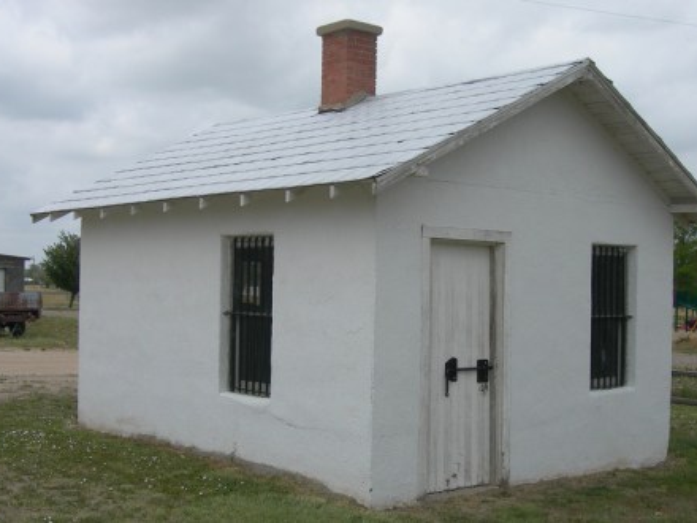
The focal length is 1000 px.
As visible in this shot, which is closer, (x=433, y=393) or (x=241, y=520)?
(x=241, y=520)

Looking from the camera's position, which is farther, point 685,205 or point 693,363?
point 693,363

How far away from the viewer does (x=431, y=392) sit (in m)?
9.18

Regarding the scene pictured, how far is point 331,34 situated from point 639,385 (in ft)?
18.0

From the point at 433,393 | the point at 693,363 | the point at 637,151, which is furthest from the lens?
the point at 693,363

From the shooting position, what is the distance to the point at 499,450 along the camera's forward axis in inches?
380

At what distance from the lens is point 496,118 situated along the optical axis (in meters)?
9.15

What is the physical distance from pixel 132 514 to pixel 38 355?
18007mm

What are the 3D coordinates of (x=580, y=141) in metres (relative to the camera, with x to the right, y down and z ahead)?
(2.49, -1.28, 10.69)

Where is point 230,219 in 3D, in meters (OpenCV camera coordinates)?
(-1.22, -0.44, 10.37)

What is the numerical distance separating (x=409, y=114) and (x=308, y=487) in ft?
12.7

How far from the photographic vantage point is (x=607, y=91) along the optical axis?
10237 mm

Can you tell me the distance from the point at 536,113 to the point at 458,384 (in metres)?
2.91

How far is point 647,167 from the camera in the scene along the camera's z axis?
1134cm

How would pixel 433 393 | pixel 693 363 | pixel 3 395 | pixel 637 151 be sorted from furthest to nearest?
pixel 693 363 > pixel 3 395 > pixel 637 151 > pixel 433 393

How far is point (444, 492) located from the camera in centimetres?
923

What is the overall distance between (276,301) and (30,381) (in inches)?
385

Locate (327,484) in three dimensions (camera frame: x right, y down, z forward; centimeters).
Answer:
(-19, 200, 897)

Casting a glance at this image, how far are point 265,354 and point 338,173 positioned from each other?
232 cm

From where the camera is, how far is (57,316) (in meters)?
45.3

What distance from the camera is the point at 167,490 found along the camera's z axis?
9.04 meters

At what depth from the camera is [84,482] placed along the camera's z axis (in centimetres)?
939

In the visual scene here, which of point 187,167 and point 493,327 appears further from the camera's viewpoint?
point 187,167
